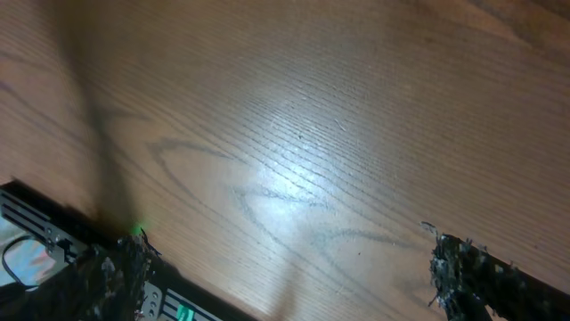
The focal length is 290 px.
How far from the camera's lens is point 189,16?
26.3 centimetres

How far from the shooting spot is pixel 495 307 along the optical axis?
0.222 ft

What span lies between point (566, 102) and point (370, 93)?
5.17 inches

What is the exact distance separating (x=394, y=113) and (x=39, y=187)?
494mm

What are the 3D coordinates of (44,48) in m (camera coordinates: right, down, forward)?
(-0.274, -0.128, 0.331)

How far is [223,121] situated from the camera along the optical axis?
0.288 meters

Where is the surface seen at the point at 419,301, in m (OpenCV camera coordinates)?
(0.137, 0.142, 0.286)

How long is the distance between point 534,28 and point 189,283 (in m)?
0.436

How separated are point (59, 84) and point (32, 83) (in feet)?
0.151

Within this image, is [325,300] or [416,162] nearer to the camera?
[416,162]

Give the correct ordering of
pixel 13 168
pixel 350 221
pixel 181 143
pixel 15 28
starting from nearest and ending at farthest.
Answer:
pixel 350 221 < pixel 181 143 < pixel 15 28 < pixel 13 168

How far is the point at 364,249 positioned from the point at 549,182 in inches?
6.15

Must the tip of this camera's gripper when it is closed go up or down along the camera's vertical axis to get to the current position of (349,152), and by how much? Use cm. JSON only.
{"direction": "up", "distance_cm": 4.1}

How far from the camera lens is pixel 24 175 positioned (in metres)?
0.424

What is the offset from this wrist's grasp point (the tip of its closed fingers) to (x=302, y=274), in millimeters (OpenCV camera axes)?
(22, 93, 227)

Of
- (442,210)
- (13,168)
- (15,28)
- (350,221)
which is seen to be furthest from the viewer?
(13,168)

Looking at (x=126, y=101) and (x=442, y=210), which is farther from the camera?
(x=126, y=101)

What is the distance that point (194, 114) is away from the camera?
0.971 ft

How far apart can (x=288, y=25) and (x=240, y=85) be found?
0.224ft

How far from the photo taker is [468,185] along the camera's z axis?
236 millimetres

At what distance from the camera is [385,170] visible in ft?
0.832

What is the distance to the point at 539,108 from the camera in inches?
8.03

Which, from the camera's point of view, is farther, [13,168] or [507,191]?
[13,168]

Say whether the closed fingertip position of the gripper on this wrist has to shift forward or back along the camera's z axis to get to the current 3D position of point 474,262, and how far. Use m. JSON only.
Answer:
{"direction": "back", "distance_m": 0.018}

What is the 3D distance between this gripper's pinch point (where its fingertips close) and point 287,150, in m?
0.187

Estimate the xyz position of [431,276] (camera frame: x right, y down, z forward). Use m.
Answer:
(0.142, 0.112, 0.273)

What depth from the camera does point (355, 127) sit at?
24.9 cm
